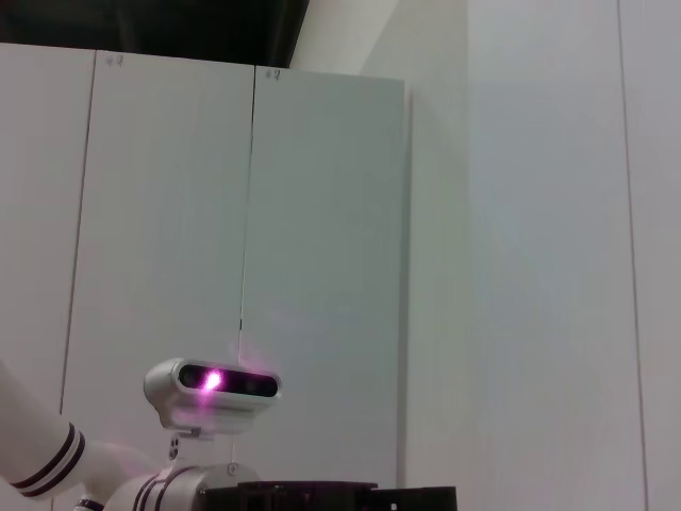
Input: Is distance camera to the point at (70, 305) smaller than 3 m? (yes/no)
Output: Yes.
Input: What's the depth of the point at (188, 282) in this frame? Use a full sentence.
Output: The distance from the camera to the point at (188, 282) is 1.45 m.
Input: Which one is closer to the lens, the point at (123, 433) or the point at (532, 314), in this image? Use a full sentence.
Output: Looking at the point at (123, 433) and the point at (532, 314), what sits nearer the lens is the point at (532, 314).
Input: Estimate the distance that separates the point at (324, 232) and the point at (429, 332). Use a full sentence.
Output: The point at (324, 232) and the point at (429, 332) are 0.36 m apart.
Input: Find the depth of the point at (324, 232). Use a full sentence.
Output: The depth of the point at (324, 232) is 1.52 m.
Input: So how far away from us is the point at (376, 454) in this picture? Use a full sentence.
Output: In camera coordinates, the point at (376, 454) has a depth of 1.45 m.
